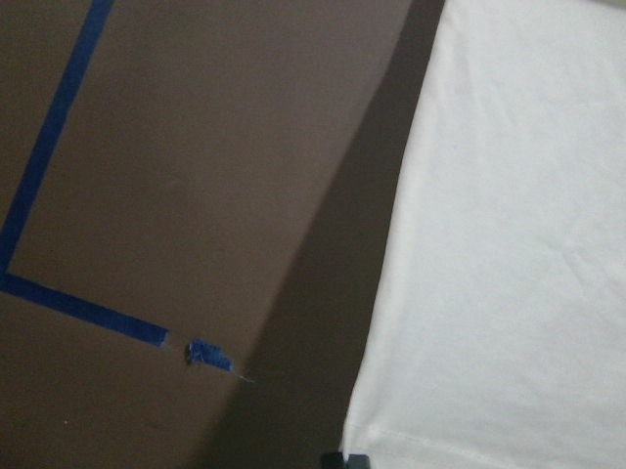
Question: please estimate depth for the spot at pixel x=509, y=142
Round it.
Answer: 0.24 meters

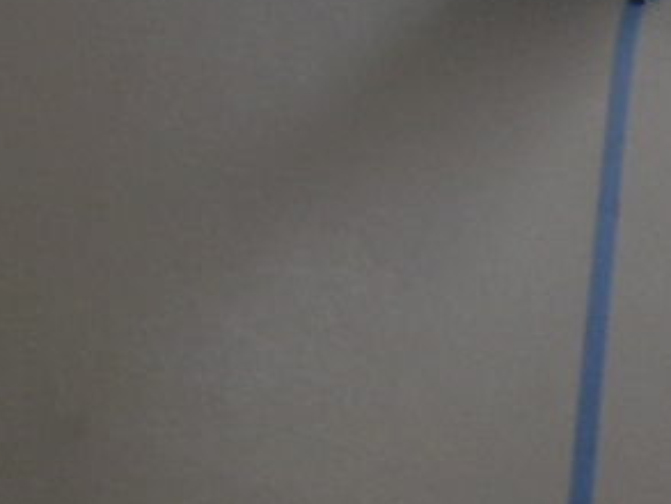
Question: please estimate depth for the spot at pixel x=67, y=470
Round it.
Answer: 0.28 meters

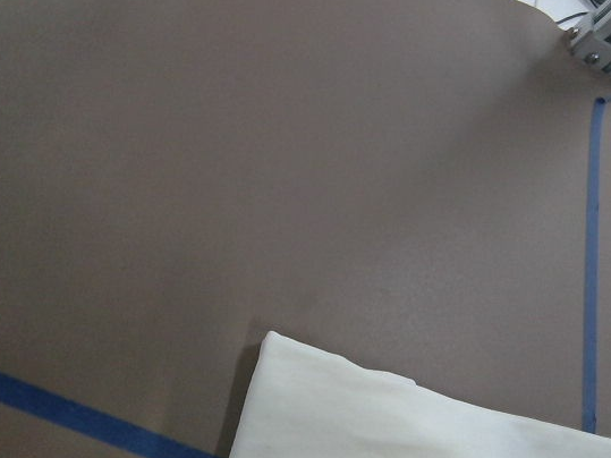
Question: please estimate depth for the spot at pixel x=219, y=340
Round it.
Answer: 0.24 meters

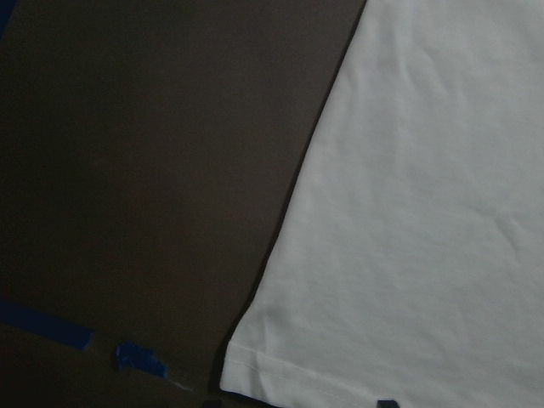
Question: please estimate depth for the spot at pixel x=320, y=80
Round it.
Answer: 0.19 meters

